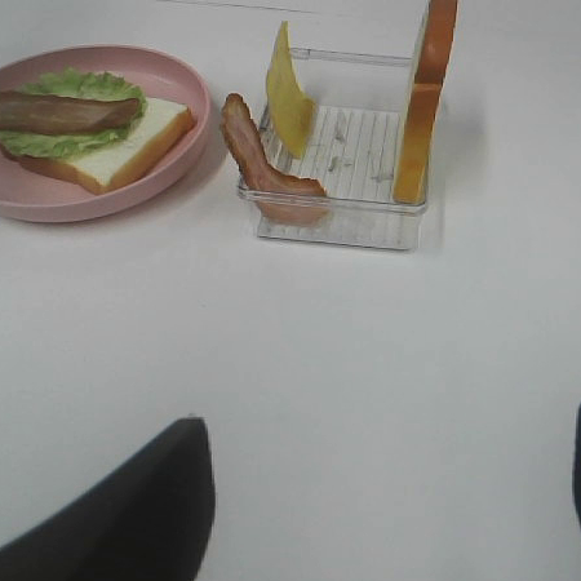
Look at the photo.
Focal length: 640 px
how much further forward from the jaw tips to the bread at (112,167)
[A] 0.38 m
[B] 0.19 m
A
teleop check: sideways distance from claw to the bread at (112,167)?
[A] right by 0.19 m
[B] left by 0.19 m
B
